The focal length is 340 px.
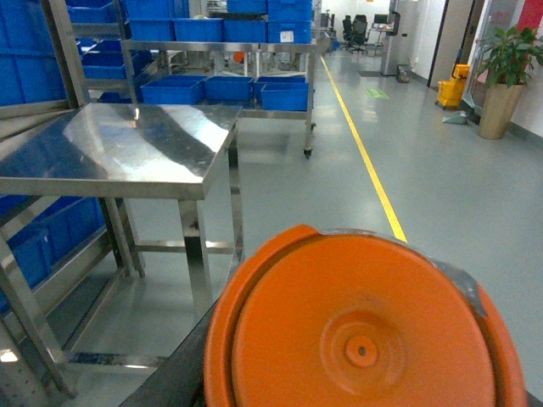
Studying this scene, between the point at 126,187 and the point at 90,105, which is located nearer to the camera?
the point at 126,187

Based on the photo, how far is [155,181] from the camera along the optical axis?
0.666 m

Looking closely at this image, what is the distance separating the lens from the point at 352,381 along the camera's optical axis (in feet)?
0.230

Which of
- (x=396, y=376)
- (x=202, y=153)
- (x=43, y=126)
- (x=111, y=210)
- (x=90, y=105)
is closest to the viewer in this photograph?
(x=396, y=376)

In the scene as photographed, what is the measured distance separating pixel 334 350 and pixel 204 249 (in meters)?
0.713

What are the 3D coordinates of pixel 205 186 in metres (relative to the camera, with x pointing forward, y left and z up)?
(0.681, 0.143, 0.051)

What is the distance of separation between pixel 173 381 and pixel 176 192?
0.633 metres

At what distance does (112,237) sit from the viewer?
1.446m

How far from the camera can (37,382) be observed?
979mm

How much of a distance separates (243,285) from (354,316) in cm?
2.6

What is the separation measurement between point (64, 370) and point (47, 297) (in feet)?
0.815

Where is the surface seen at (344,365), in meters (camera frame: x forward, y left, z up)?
(0.072, -0.014, -0.033)

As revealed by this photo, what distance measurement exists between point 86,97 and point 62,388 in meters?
0.955

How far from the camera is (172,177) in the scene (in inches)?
26.82

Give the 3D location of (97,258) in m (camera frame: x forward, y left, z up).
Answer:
(1.392, 0.735, -0.192)

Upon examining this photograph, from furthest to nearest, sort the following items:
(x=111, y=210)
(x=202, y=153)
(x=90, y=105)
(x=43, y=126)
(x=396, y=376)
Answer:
(x=111, y=210)
(x=90, y=105)
(x=43, y=126)
(x=202, y=153)
(x=396, y=376)

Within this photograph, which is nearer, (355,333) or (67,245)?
(355,333)

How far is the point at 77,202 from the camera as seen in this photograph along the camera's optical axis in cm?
133.6

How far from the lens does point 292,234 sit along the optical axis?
7.6 centimetres

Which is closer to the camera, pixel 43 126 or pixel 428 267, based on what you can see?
pixel 428 267

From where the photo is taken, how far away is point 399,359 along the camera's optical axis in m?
0.070

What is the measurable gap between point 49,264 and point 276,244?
131.3cm

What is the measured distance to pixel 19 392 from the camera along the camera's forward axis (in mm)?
929
